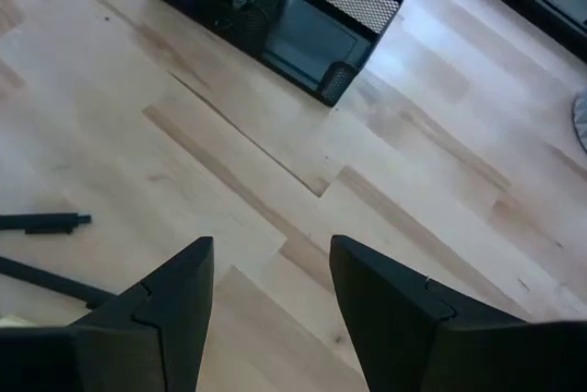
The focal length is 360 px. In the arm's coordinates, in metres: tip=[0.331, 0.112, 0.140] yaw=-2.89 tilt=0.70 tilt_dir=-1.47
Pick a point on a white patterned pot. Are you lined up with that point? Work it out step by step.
White patterned pot: pixel (585, 103)
Where the gripper would land if lowered straight down: (233, 290)
Gap right in the image ≈ 0.364 m
Gap up in the image ≈ 0.191 m
Image right, in the arm's axes = (cos(yaw), sin(yaw)) = (cos(-2.89), sin(-2.89)) = (-0.969, -0.249)
Image up, in the arm's axes = (-sin(yaw), cos(yaw)) = (0.249, -0.969)
Move = gap right × image right + gap up × image up = 0.364 × (-0.969, -0.249) + 0.191 × (0.249, -0.969) = (-0.305, -0.276) m
Goal = tip + move = (0.331, 0.112) + (-0.305, -0.276) = (0.026, -0.164) m
Length of the move = √((-0.305)² + (-0.276)²) = 0.411 m
Lined up (within 0.02 m)? 0.411 ≥ 0.02, so no
